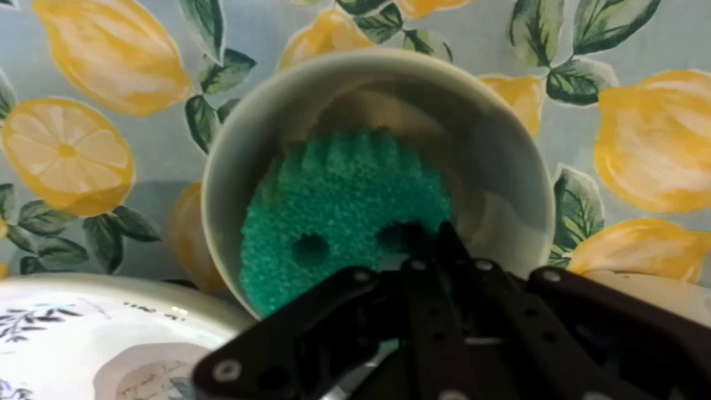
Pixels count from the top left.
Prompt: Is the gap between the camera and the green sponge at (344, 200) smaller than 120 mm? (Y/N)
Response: N

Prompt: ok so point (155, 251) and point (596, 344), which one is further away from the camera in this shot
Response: point (155, 251)

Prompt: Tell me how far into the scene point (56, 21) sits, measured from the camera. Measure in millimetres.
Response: 217 mm

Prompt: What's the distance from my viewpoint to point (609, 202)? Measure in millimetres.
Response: 225 mm

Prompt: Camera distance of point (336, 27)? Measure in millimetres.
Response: 204 mm

